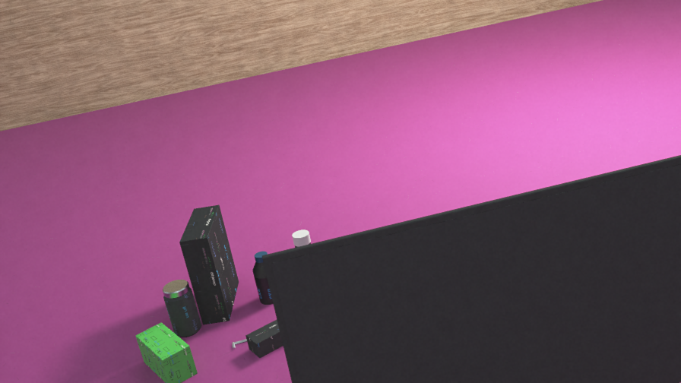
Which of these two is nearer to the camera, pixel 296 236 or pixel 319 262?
pixel 319 262

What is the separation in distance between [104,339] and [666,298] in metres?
1.185

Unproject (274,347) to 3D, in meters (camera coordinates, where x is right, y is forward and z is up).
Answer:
(-0.134, 1.472, -0.319)

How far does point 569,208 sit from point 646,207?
0.106 m

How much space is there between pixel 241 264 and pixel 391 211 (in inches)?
17.22

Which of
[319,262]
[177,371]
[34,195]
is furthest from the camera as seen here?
[34,195]

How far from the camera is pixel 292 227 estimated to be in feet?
6.558

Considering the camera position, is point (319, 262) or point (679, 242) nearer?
point (319, 262)

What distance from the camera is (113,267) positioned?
6.410ft

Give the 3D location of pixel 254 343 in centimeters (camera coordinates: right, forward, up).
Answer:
(-17.4, 145.2, -30.7)

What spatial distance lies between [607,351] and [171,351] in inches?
32.28

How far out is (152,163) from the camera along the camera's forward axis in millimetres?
2731

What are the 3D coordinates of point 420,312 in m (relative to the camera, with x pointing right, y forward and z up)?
(0.100, 0.903, -0.152)

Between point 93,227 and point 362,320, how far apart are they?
1.568 m

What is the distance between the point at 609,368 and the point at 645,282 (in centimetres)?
13.6

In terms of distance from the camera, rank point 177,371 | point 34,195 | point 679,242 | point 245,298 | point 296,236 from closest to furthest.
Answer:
point 679,242 < point 296,236 < point 177,371 < point 245,298 < point 34,195

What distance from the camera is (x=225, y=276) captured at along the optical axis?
1.632 meters

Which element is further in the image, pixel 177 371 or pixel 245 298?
pixel 245 298

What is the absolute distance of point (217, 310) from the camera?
1.595 m

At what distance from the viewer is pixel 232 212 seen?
7.110ft

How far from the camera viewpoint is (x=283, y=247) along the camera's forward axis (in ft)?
6.223

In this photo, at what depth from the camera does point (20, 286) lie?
1942 millimetres

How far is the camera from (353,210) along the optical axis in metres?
2.033
